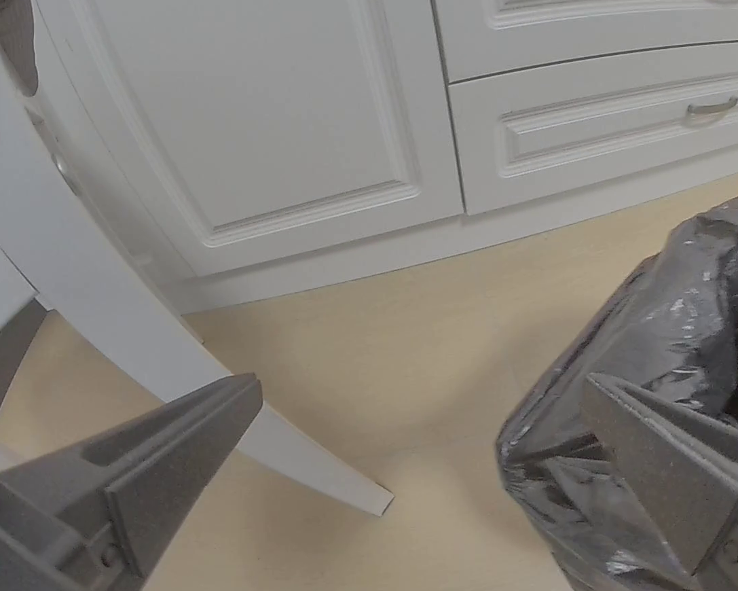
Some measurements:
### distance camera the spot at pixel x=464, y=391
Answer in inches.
15.3

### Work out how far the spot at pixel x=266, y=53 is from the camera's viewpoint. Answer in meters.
0.283

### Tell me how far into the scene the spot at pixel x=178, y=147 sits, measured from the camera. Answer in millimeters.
355

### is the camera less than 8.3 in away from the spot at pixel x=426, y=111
No

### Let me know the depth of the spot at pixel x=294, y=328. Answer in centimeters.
51.4

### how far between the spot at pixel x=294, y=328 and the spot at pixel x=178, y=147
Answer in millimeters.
284

